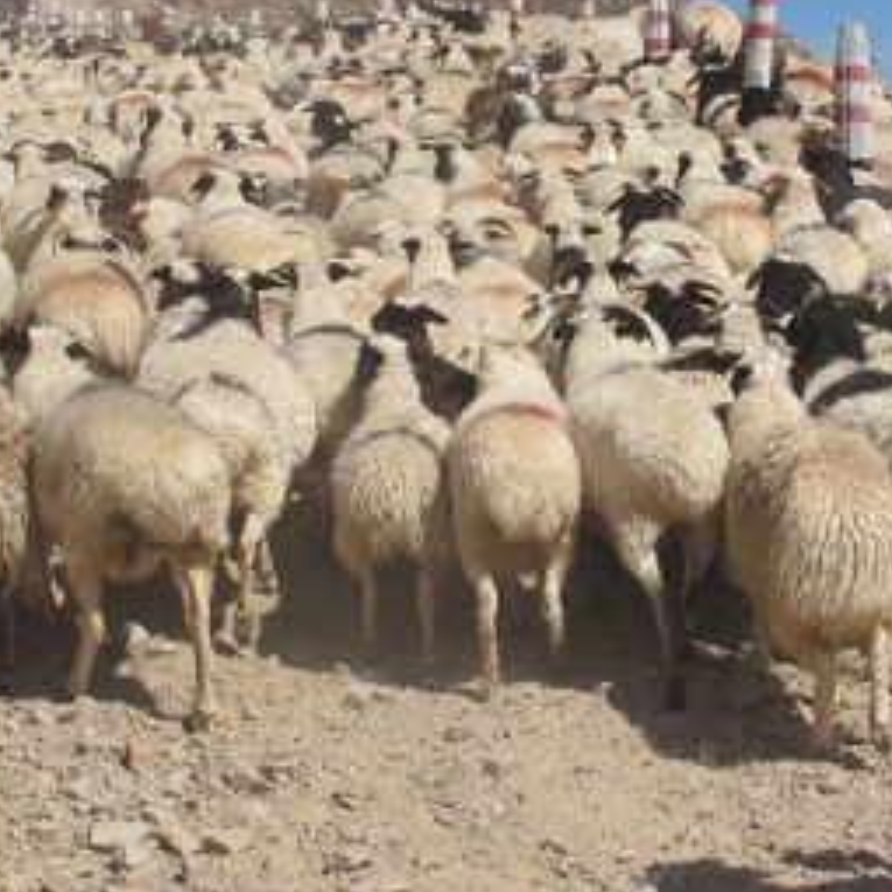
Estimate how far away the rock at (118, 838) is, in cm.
469.1
